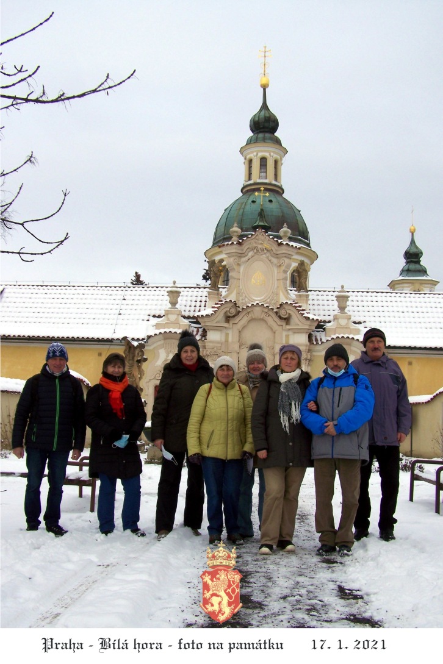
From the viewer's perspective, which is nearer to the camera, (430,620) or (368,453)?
(430,620)

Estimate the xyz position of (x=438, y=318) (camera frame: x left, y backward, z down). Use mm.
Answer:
(-9675, -29422, -599)

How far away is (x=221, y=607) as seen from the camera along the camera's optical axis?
4176 mm

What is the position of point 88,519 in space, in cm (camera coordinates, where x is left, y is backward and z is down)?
(149, -736, 209)

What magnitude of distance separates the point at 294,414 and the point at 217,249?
31447 millimetres

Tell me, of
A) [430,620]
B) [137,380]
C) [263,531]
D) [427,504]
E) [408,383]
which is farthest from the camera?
[408,383]

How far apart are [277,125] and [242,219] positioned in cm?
867

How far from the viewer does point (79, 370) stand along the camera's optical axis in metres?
27.9

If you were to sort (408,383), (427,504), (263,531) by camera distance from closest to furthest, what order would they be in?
1. (263,531)
2. (427,504)
3. (408,383)

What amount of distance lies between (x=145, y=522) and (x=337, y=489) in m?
3.98

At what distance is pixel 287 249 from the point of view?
2695 centimetres

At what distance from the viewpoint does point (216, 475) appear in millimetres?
6707

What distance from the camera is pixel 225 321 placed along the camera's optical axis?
2648 cm

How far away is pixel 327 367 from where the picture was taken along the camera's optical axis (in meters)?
6.49

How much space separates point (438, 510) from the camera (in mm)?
7965

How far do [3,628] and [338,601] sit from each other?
2242 mm

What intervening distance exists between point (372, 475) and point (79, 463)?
262 inches

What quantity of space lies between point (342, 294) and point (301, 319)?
253cm

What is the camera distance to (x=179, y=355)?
720 cm

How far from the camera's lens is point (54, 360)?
22.2 feet

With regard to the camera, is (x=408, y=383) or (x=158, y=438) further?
(x=408, y=383)

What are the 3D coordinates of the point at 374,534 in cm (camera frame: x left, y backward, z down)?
(-156, -675, 207)

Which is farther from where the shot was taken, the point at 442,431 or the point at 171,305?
the point at 171,305
